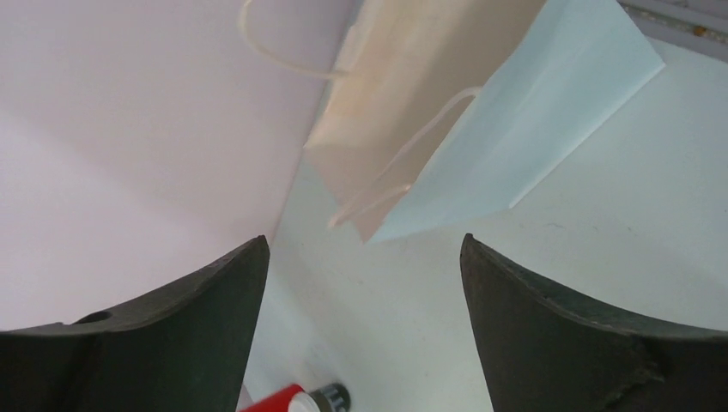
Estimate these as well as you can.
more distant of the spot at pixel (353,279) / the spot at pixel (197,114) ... spot at pixel (353,279)
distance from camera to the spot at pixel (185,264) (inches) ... 29.4
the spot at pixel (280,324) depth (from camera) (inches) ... 34.4
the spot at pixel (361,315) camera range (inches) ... 26.7
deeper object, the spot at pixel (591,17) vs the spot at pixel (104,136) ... spot at pixel (104,136)
